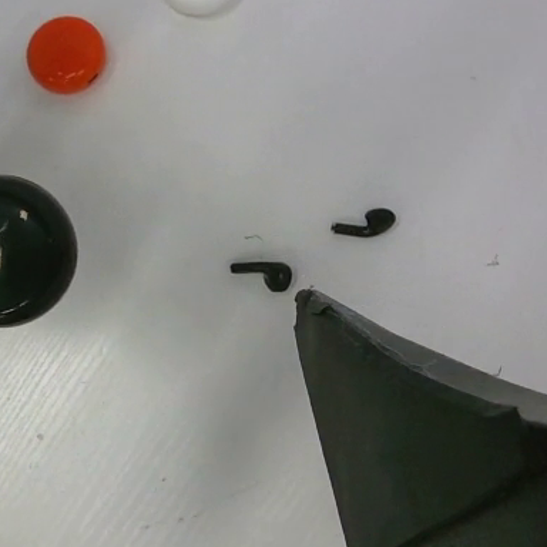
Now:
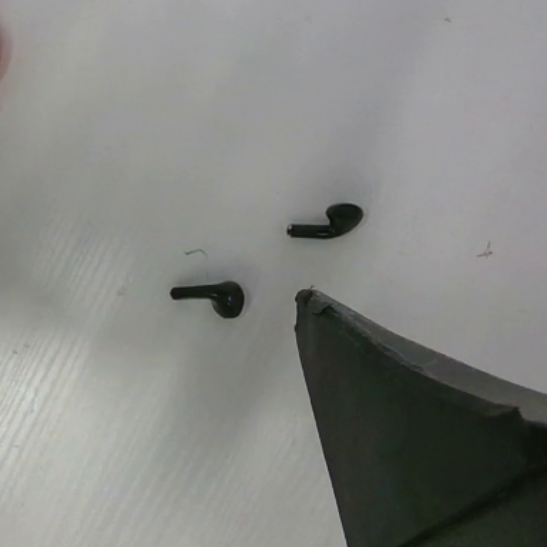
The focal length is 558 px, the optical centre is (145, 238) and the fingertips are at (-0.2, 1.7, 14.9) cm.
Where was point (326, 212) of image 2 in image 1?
[366, 215]
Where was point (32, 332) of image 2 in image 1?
[108, 288]
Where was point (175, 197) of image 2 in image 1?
[241, 191]
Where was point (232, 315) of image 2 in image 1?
[281, 289]
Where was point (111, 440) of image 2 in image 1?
[167, 384]
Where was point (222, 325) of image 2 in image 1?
[272, 296]
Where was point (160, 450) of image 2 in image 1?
[208, 397]
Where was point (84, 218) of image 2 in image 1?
[162, 200]
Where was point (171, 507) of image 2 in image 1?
[212, 446]
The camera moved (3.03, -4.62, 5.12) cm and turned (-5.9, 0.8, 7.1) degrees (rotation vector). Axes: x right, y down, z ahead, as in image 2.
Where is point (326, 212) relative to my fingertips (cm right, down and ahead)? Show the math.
Match in image 1: (366, 215)
Lens distortion: small
Without the rotation = (366, 215) rotated by (5.9, -0.8, -7.1) degrees = (352, 130)
Shift in y = 130 − 212 = -82 px
Pixels from centre = 130 − 238 = -108 px
Depth = (focal length × move down − pixels from centre × move ahead) / shift = (558 × (-4.62) − (-108) × 5.12) / (-82) = (-2577.96 − (-552.96)) / (-82) = -2025 / (-82) = 24.7 cm
Right of the camera = (x − centre x) × depth / focal length = (326 − 145) × 24.7 / 558 = 8.0 cm
Down from the camera = (y − centre y) × depth / focal length = (212 − 238) × 24.7 / 558 = -1.2 cm
Offset = (right, down, depth) − fingertips = (8.0, -1.2, 24.7) − (-0.2, 1.7, 14.9) = (8.2, -2.9, 9.8) cm
Would the fingertips close on that exact spot? no
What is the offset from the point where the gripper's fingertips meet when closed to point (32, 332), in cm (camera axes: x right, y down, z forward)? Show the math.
Match in image 1: (108, 288)
Lens distortion: small
Without the rotation = (108, 288) rotated by (5.9, -0.8, -7.1) degrees = (103, 235)
Shift in y = 235 − 332 = -97 px
Pixels from centre = 235 − 238 = -3 px
Depth = (focal length × move down − pixels from centre × move ahead) / shift = (558 × (-4.62) − (-3) × 5.12) / (-97) = (-2577.96 − (-15.36)) / (-97) = -2562.6 / (-97) = 26.4 cm
Right of the camera = (x − centre x) × depth / focal length = (32 − 145) × 26.4 / 558 = -5.3 cm
Down from the camera = (y − centre y) × depth / focal length = (332 − 238) × 26.4 / 558 = 4.4 cm
Offset = (right, down, depth) − fingertips = (-5.3, 4.4, 26.4) − (-0.2, 1.7, 14.9) = (-5.1, 2.7, 11.5) cm
Would the fingertips close on that exact spot? no
